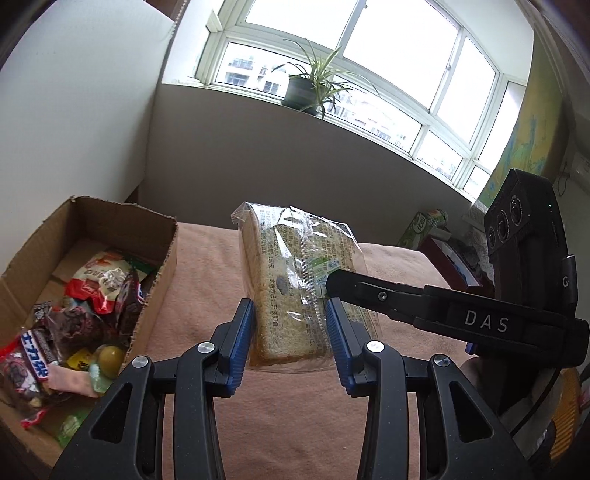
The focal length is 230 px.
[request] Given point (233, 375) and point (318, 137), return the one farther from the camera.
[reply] point (318, 137)
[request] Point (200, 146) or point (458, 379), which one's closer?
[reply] point (458, 379)
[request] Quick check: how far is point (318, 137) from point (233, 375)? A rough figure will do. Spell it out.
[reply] seven hundred fifteen millimetres
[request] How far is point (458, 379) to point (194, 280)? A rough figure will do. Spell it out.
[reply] two hundred fifty-eight millimetres
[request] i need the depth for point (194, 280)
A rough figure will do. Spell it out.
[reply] two hundred forty-five millimetres
